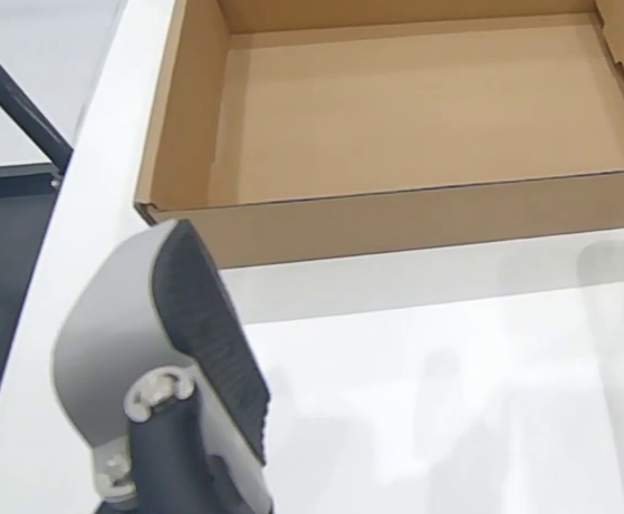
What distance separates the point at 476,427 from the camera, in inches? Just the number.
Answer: 10.3
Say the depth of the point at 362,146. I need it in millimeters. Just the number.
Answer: 353
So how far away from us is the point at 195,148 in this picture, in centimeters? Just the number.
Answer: 33.3
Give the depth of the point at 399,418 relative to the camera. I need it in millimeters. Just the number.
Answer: 272
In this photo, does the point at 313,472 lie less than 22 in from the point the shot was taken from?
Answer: Yes.
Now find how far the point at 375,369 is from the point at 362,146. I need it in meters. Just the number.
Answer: 0.148
